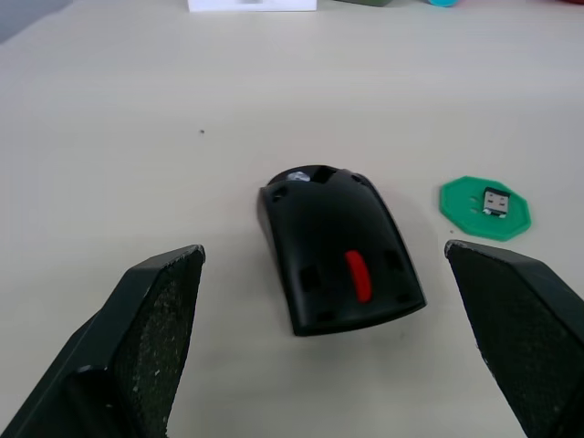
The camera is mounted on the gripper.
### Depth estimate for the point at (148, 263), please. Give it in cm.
About 8.1 centimeters.

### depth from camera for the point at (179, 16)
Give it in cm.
It's 49.7 centimeters away.

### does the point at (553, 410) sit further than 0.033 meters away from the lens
yes

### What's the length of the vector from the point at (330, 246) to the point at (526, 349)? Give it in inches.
Somewhere around 3.6 inches.

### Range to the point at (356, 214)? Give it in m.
Roughly 0.166 meters from the viewpoint.

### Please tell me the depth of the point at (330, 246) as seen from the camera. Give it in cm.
That's 15.5 centimeters.

